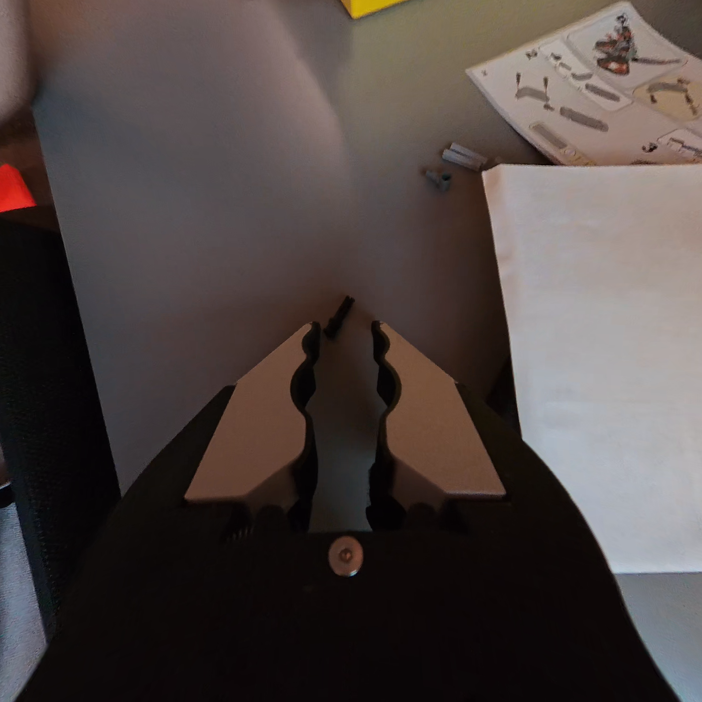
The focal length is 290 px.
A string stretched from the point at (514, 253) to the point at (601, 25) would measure 21.7 cm.
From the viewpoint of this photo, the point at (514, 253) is 12.8 cm away.
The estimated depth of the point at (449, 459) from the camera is 7.1 cm.
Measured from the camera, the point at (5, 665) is 11.9 cm away.
